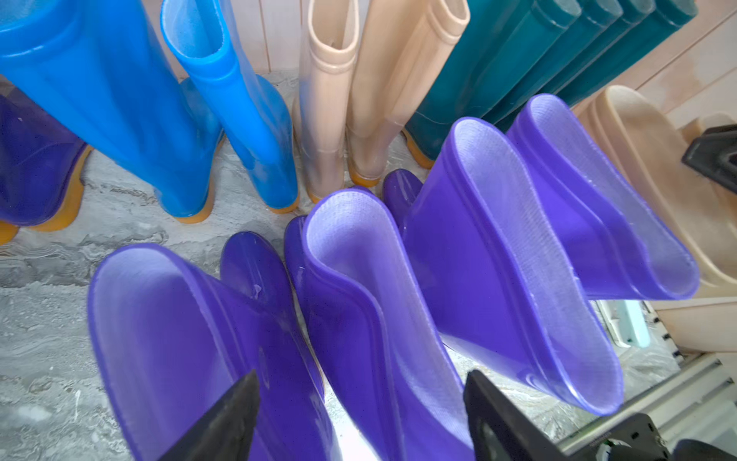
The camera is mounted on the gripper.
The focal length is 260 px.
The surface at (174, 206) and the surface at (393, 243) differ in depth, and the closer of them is the surface at (393, 243).
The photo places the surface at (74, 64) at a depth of 0.165 meters.
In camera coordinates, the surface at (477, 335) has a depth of 0.181 meters.
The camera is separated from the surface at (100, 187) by 0.376 meters.
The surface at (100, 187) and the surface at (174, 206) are 0.152 meters apart.
